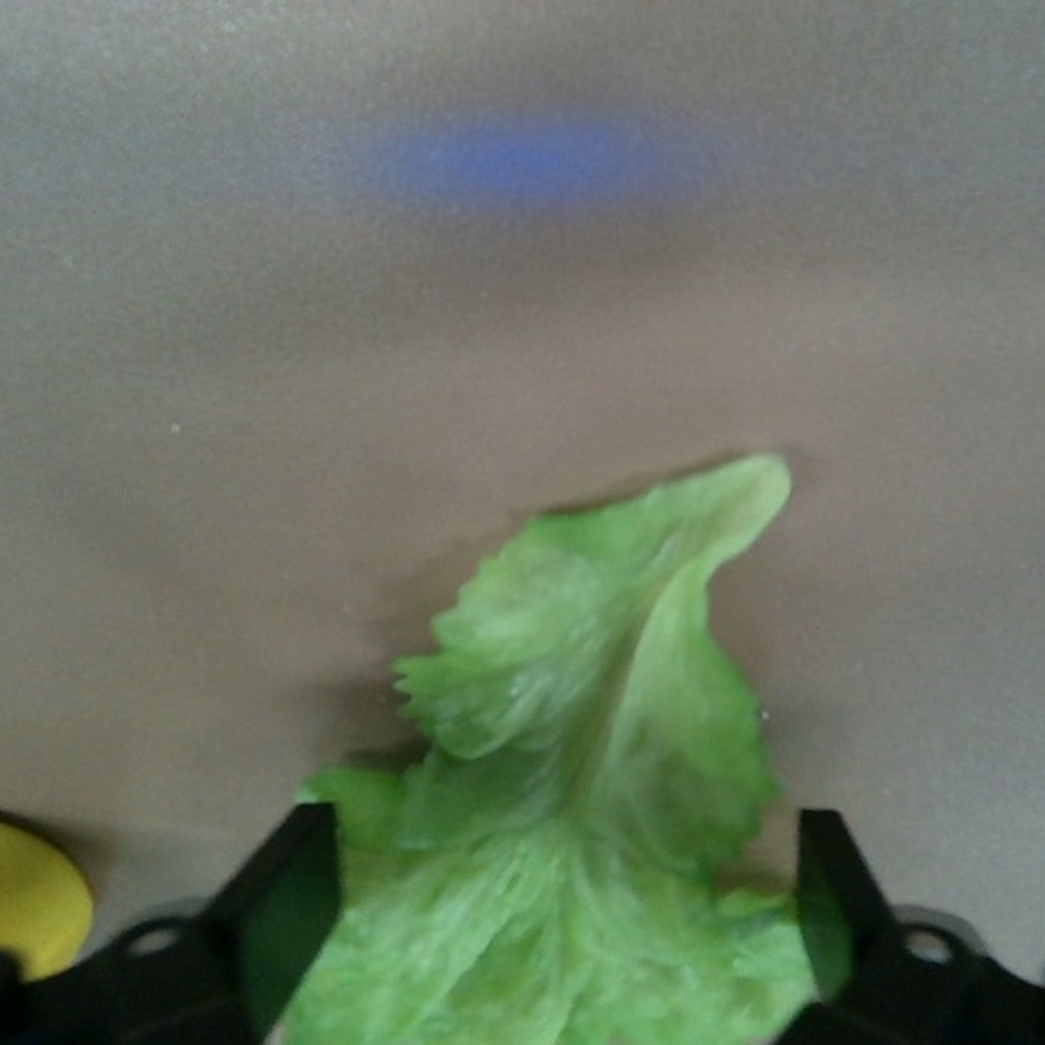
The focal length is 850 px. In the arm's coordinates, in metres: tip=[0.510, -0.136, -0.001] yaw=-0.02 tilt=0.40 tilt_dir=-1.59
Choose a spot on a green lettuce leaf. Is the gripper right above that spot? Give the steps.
Green lettuce leaf: at (534, 902)
Going straight down, the gripper lands at: (574, 832)
Offset right in the image ~ -0.005 m
Offset up in the image ~ 0.008 m, ignoring height (the point only appears below the landing spot because of the viewpoint)
Image right, in the arm's axes = (cos(yaw), sin(yaw)) = (cos(-0.02), sin(-0.02)) = (1.000, -0.020)
Image up, in the arm's axes = (-sin(yaw), cos(yaw)) = (0.020, 1.000)
Move = offset right * image right + offset up * image up = -0.005 * (1.000, -0.020) + 0.008 * (0.020, 1.000) = (-0.005, 0.008) m
Goal = tip + move = (0.510, -0.136) + (-0.005, 0.008) = (0.505, -0.128) m
Distance to move = sqrt((-0.005)**2 + 0.008**2) = 0.009 m
Lined up (within 0.02 m)? 0.009 < 0.02, so yes
